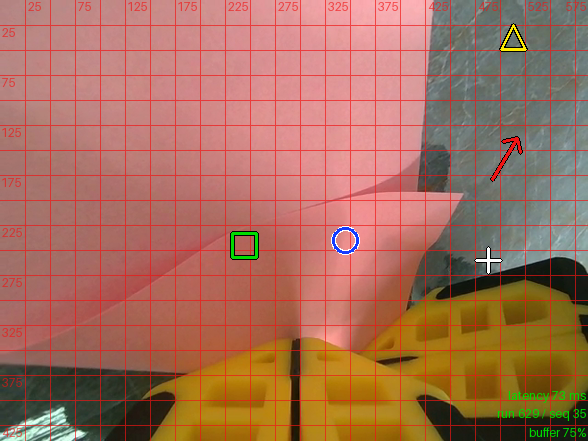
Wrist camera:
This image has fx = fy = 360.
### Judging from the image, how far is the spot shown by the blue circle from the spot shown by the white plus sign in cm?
8.7

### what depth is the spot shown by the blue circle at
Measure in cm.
8.7

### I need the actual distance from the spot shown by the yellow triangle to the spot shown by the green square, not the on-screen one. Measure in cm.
9.3

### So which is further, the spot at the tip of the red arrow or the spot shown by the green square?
spot at the tip of the red arrow

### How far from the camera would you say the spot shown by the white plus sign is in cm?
14.3

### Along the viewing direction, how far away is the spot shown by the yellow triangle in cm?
9.8

